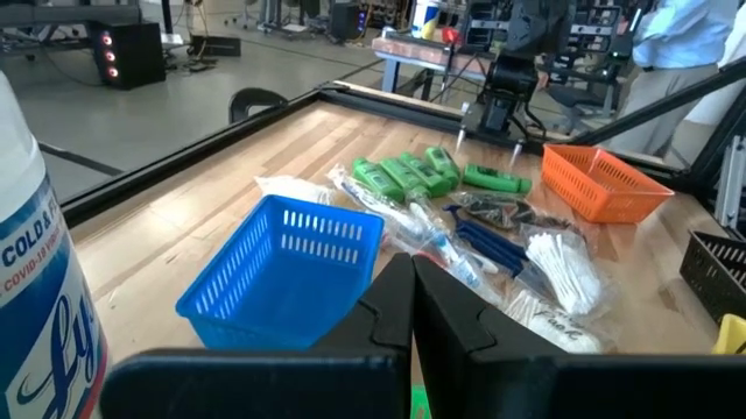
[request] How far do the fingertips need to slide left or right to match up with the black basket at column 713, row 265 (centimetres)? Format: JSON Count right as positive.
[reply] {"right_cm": 33.1}
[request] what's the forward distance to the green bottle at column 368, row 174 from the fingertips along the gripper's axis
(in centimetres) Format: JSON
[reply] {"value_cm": 38.0}
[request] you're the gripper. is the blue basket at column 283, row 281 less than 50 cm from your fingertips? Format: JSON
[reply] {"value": true}
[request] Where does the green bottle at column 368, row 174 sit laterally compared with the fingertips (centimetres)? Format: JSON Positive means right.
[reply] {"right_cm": -2.0}
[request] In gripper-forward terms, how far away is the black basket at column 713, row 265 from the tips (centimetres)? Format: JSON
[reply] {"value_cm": 24.1}
